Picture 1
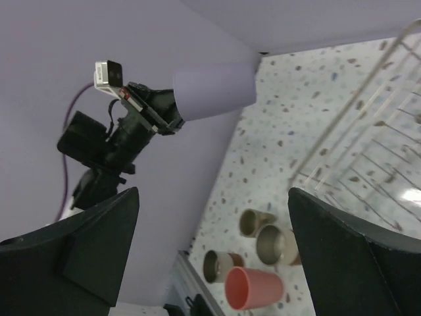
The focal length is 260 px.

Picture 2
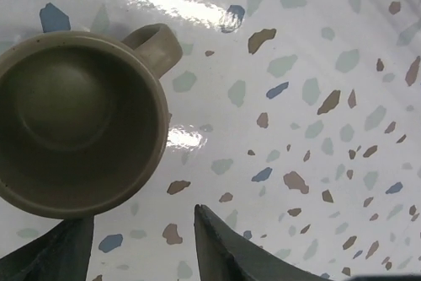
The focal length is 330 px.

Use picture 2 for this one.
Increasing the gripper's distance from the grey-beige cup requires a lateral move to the right.
